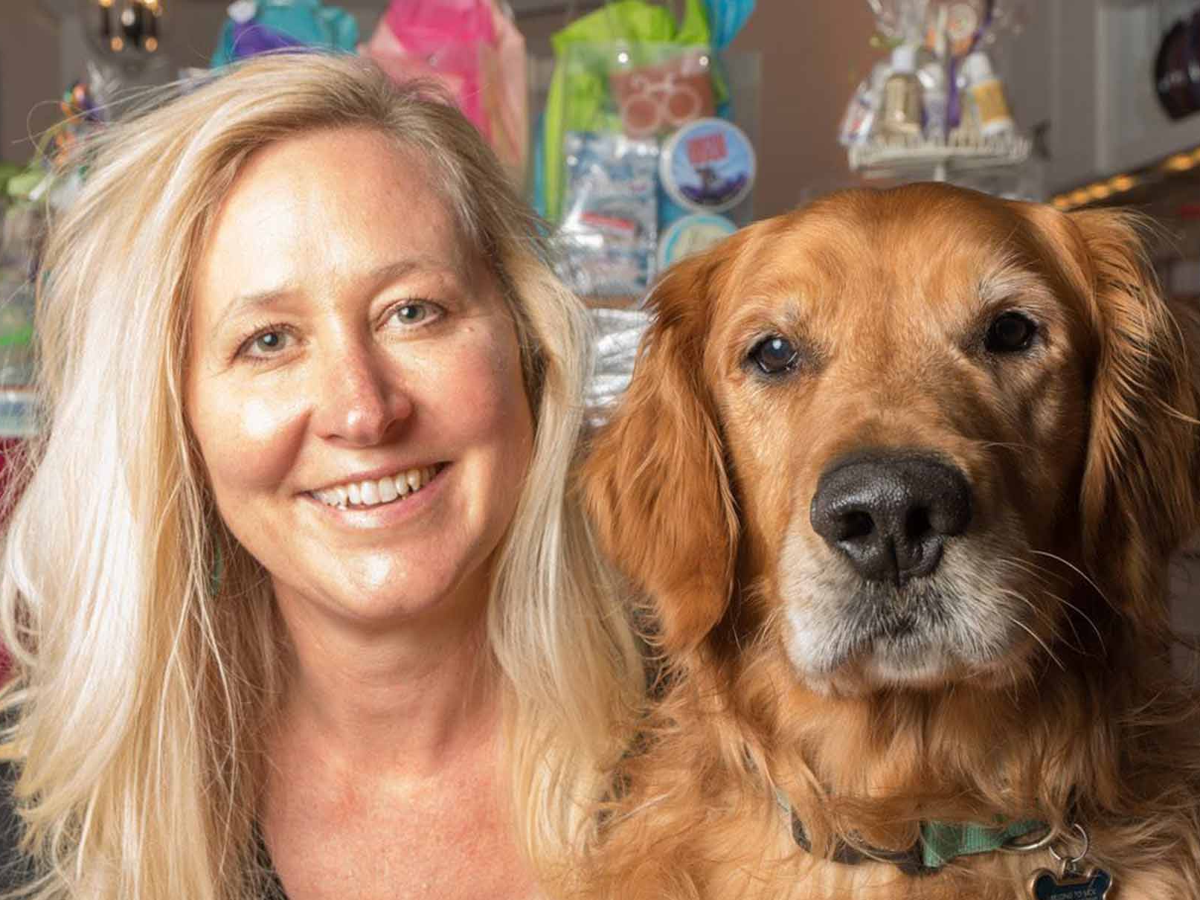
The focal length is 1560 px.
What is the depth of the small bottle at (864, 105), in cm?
248.2
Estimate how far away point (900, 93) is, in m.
2.410
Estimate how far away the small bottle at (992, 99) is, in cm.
239.8
